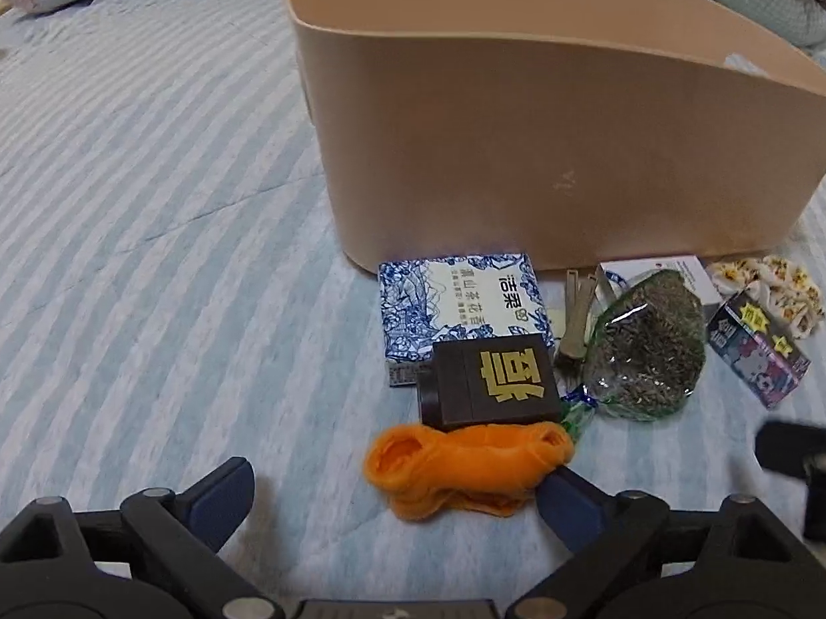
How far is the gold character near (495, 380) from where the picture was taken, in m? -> 0.160 m.
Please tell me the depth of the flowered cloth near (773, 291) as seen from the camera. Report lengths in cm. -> 19.6 cm.
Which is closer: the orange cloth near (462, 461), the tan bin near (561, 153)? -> The orange cloth.
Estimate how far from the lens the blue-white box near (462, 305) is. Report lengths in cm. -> 18.5 cm.
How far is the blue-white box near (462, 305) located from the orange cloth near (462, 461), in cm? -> 6.7 cm.
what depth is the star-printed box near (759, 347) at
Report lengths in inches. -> 6.9 in.
